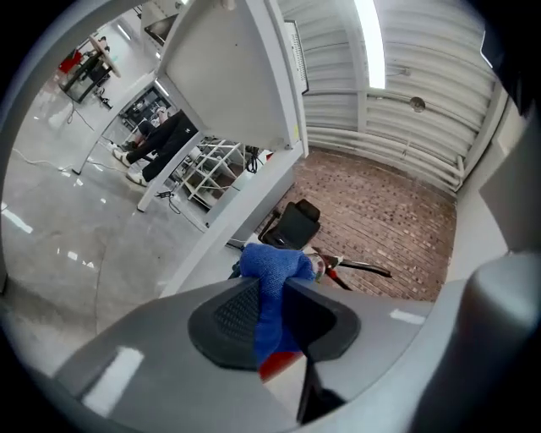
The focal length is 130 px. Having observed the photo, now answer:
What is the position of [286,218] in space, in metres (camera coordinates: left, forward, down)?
(-0.219, 1.573, 0.053)

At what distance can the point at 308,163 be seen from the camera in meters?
2.319

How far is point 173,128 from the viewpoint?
37.62 inches

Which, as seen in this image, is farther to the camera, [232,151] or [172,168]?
[232,151]

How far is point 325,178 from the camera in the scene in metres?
2.014

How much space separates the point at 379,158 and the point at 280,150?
7.666ft

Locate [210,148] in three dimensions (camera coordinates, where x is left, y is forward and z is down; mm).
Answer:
(1801, 3555, -2068)

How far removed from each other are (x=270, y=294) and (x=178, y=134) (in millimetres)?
1436

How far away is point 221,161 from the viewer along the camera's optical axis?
2381mm

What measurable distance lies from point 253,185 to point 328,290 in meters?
0.321

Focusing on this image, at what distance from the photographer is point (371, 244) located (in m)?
1.285

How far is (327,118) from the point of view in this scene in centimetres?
213.0

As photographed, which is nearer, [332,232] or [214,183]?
[332,232]

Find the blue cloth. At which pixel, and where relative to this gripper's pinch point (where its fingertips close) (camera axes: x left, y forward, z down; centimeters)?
(272, 278), offset (0.5, -1.2, -0.1)

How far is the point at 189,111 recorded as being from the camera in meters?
0.603

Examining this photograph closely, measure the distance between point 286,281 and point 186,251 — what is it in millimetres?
915

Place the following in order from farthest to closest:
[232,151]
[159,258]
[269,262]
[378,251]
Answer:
[232,151], [378,251], [159,258], [269,262]

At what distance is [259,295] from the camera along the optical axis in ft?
0.321
